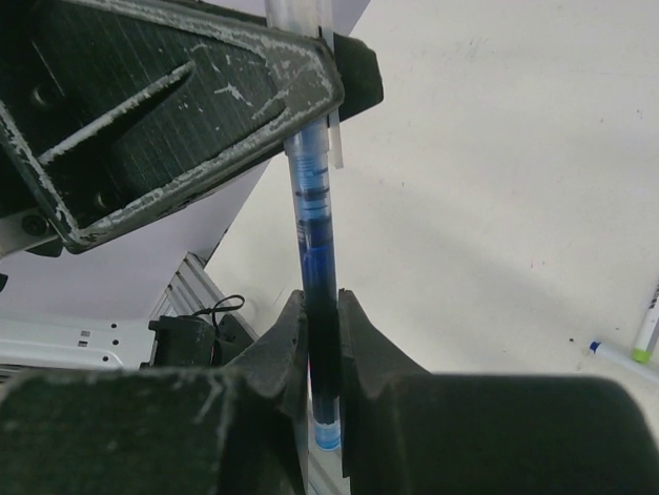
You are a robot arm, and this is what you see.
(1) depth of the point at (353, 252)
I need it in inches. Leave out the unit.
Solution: 20.0
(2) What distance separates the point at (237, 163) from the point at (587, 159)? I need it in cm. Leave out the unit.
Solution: 38.1
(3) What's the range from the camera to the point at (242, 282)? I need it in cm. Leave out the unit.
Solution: 63.3
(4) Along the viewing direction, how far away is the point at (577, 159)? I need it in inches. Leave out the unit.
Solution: 14.7
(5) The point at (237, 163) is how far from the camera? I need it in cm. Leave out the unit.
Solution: 9.1
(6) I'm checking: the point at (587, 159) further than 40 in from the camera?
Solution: no
